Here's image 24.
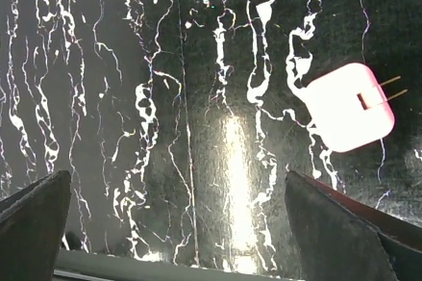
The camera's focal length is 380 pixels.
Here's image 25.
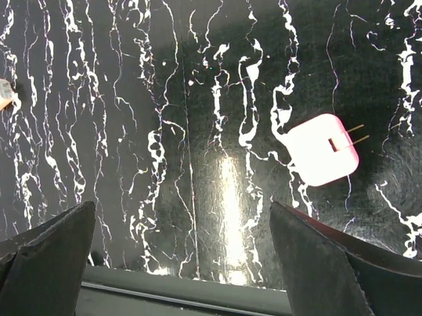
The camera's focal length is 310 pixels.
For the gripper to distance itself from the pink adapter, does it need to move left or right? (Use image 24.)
left

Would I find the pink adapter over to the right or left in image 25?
right

